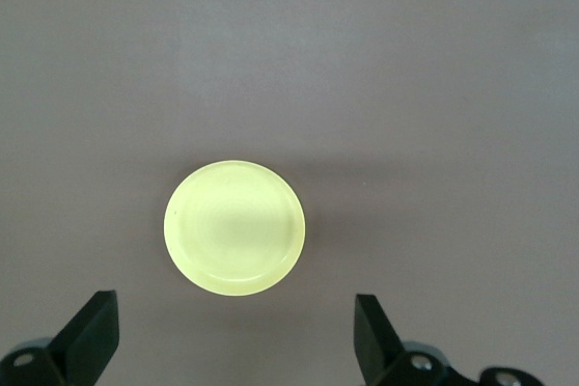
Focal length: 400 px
do i go right to grab the yellow plate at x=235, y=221?
a. No b. Yes
a
what's the forward distance to the yellow plate from the fingertips along the approach axis
a. 0.090 metres b. 0.371 metres c. 0.231 metres d. 0.144 metres
b
